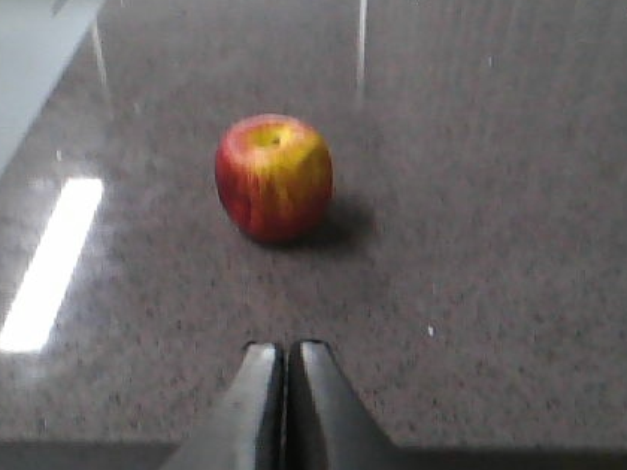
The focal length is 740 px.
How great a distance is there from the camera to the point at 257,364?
0.367ft

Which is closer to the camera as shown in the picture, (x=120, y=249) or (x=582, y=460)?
(x=582, y=460)

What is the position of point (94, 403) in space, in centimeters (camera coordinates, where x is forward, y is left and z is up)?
(36.2, 10.7, -8.3)

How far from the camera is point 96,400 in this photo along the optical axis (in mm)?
363

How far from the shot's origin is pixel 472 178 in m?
0.51

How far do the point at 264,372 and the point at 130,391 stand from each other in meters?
0.28

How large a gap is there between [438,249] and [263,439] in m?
0.37

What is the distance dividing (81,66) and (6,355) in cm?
36.3

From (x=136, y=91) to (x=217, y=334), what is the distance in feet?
1.00

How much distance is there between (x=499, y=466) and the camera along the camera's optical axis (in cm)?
35.3

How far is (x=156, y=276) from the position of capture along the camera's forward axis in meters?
0.43

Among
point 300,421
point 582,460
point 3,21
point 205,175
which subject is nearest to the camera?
point 300,421

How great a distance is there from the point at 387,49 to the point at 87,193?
1.058ft

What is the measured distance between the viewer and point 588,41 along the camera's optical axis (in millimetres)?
690

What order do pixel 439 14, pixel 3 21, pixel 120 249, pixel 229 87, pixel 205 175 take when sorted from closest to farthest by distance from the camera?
pixel 120 249, pixel 205 175, pixel 229 87, pixel 439 14, pixel 3 21

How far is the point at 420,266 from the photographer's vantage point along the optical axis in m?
0.44

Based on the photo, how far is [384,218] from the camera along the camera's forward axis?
1.572ft

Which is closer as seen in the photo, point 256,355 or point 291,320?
point 256,355

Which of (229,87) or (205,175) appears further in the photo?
(229,87)

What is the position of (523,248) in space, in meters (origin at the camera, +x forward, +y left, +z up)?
(0.456, -0.128, -0.008)

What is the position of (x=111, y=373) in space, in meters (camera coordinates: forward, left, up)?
(0.376, 0.103, -0.071)

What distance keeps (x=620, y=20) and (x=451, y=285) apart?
1.444ft

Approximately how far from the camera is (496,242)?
0.46 meters
